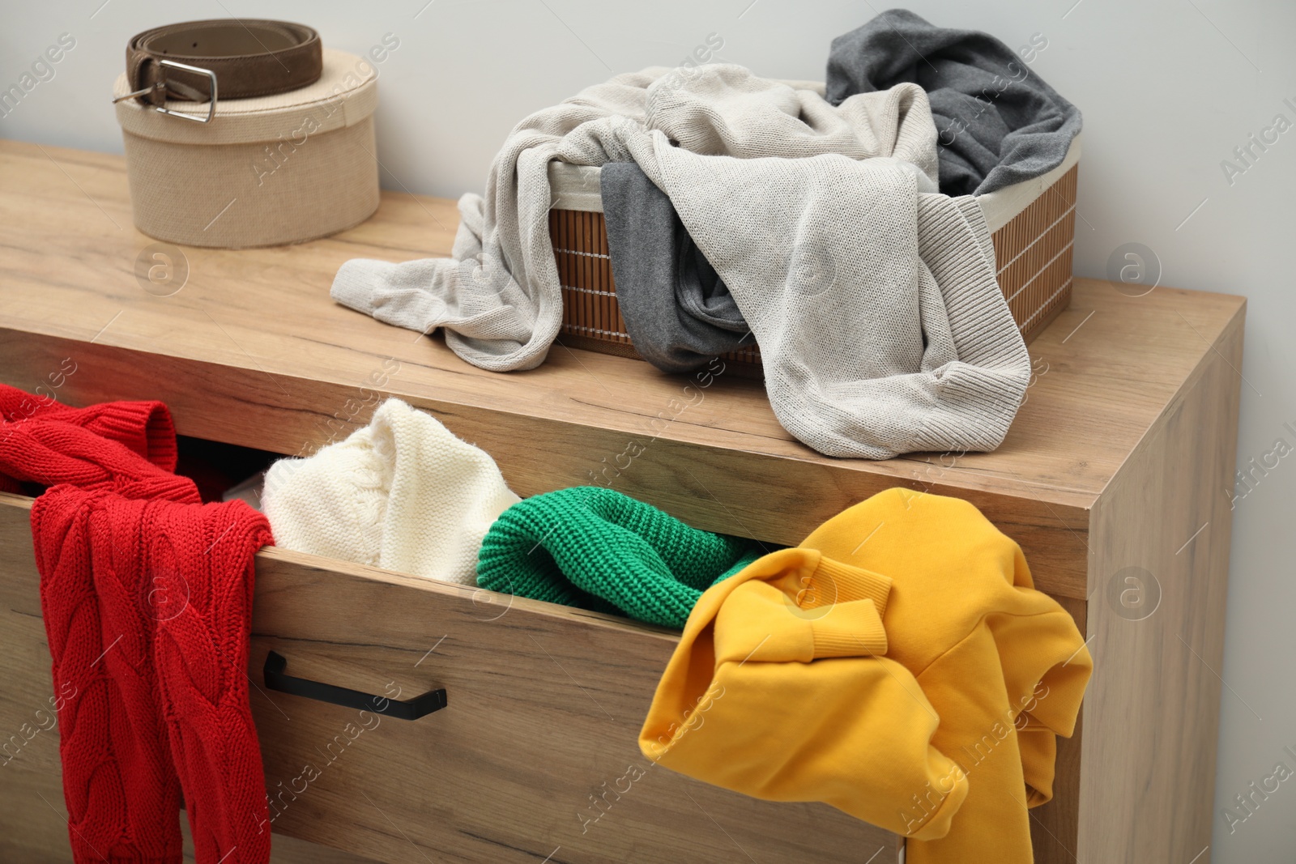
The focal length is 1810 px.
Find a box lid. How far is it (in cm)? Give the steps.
Pixel: (263, 112)
Opposite edges: (123, 129), (377, 92)
Apparent size = √((377 - 123)² + (129 - 92)²) = 257 px
Actual size ≈ 20.0 cm
Depth = focal length · actual size / apparent size = 1810 · 20.0 / 257 = 140.9 cm
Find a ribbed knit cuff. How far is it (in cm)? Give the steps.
Pixel: (972, 333)
Opposite edges: (949, 198), (985, 449)
Apparent size = √((985 - 949)² + (449 - 198)²) = 254 px
Actual size ≈ 15.7 cm
Depth = focal length · actual size / apparent size = 1810 · 15.7 / 254 = 111.9 cm
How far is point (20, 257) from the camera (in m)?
1.413
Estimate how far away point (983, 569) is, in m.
1.000
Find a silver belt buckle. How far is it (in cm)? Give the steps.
Pixel: (164, 87)
Opposite edges: (114, 99), (215, 95)
Apparent size = √((215 - 114)² + (99 - 95)²) = 101 px
Actual size ≈ 7.7 cm
Depth = focal length · actual size / apparent size = 1810 · 7.7 / 101 = 138.0 cm
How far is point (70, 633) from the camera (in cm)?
112.8
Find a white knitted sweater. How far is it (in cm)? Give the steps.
Pixel: (774, 241)
Opposite edges: (349, 261), (1008, 308)
Apparent size = √((1008 - 349)² + (308 - 261)²) = 661 px
Actual size ≈ 41.7 cm
Depth = focal length · actual size / apparent size = 1810 · 41.7 / 661 = 114.2 cm
